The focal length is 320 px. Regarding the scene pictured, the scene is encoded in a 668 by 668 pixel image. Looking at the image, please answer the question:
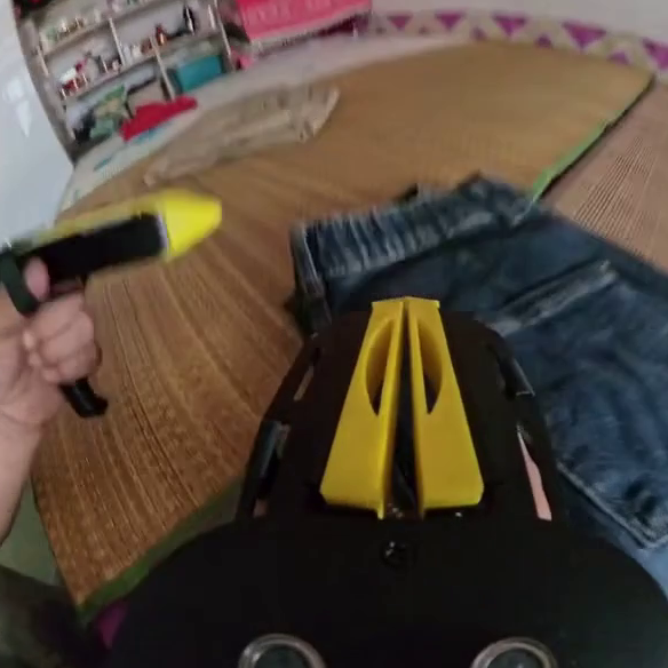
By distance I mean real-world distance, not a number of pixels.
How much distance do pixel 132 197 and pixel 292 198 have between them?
0.74 metres

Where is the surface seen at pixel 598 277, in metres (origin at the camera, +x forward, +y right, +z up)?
(0.352, 0.371, 0.075)

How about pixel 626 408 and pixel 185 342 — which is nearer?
pixel 626 408

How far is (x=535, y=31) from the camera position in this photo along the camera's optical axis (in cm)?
147.6

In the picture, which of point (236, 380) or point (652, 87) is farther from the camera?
point (652, 87)

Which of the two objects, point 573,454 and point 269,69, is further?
point 269,69

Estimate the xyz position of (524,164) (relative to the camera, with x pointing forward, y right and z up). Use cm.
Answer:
(58.0, 41.7, 38.4)

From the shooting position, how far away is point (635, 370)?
0.27 m

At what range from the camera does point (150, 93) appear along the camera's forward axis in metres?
2.61

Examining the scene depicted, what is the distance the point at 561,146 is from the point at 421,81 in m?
0.81

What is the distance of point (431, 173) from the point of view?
24.30 inches

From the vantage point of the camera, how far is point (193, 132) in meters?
1.16

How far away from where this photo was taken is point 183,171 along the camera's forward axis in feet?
3.16

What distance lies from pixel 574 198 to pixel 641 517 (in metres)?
0.58

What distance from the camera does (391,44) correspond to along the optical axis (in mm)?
1978

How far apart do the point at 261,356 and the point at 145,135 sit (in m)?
2.20

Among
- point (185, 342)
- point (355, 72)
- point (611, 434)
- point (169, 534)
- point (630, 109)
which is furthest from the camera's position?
point (355, 72)

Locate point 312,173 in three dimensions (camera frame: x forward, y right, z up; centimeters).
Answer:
(72.1, -6.3, 37.7)

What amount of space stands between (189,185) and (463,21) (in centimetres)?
289.2

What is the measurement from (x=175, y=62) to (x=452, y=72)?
10.238 feet

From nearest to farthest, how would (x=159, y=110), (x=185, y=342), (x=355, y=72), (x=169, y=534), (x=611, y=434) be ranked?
(x=611, y=434), (x=169, y=534), (x=185, y=342), (x=355, y=72), (x=159, y=110)

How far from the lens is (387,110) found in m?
0.92

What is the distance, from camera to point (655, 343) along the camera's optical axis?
27.9 centimetres
